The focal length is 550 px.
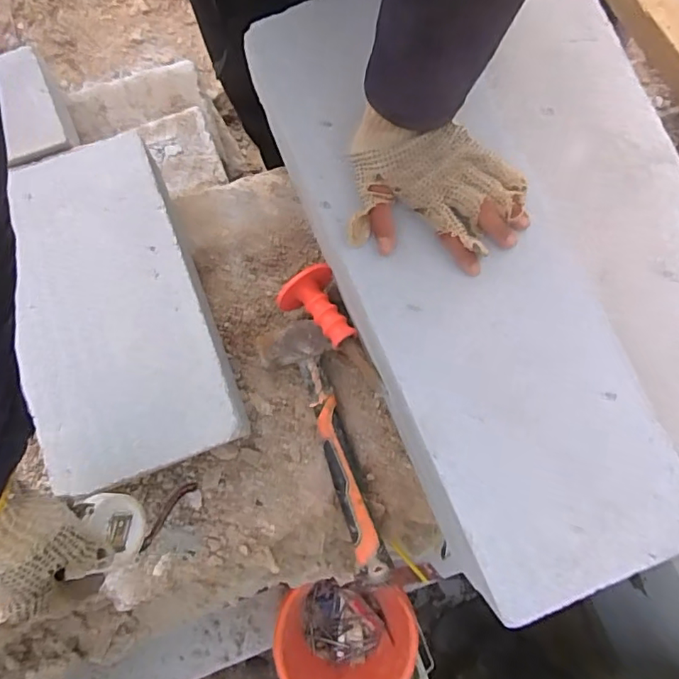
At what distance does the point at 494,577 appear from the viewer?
0.48 meters

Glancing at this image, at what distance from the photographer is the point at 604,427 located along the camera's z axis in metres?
0.50

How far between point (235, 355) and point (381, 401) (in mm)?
193

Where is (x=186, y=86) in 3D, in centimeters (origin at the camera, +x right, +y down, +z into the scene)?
(-28.4, -47.2, 97.9)

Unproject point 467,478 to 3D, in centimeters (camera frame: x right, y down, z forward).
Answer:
(11.0, 11.9, 48.8)

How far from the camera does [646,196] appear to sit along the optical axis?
636 millimetres

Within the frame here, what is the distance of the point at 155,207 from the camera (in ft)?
1.96

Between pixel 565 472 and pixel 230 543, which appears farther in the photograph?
pixel 230 543

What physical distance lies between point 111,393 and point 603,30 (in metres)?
0.70

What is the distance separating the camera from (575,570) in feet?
1.60

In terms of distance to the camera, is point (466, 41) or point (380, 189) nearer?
point (466, 41)

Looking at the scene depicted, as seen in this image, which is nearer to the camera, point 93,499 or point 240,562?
point 93,499

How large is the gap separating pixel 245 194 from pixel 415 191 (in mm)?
325

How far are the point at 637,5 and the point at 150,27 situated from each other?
1003 millimetres

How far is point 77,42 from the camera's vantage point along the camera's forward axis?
1206 millimetres

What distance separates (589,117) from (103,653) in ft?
3.15

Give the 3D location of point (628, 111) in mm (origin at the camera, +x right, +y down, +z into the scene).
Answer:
(338, -269, 639)

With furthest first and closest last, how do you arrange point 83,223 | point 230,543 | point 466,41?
point 230,543 > point 83,223 > point 466,41

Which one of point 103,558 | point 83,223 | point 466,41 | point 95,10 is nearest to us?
point 466,41

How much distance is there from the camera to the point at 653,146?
638mm

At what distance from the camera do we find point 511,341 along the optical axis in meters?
0.51

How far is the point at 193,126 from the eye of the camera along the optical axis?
0.88 metres

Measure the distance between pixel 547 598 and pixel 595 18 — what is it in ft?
2.07
